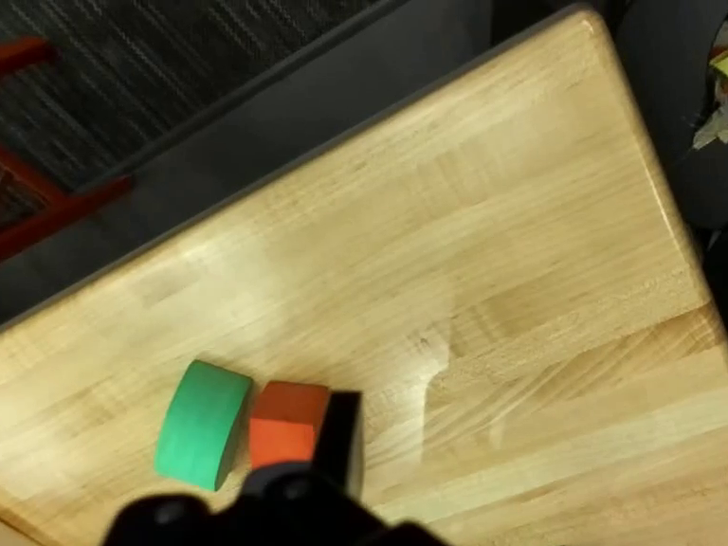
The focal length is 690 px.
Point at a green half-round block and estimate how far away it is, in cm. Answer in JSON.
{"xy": [201, 425], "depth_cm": 38.7}
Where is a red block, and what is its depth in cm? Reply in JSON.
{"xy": [289, 406], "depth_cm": 39.0}
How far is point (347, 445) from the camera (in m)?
0.13
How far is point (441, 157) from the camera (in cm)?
33.2
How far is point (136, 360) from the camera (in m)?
0.41
